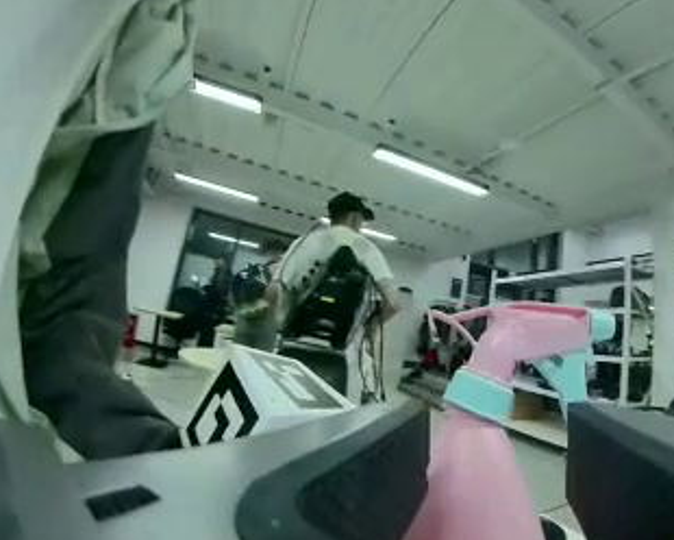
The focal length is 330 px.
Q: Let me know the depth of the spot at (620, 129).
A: Close to 177.9 cm.
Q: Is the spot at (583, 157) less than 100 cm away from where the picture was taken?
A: No.
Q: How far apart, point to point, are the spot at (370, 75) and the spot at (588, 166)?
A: I'd say 220.3 cm.
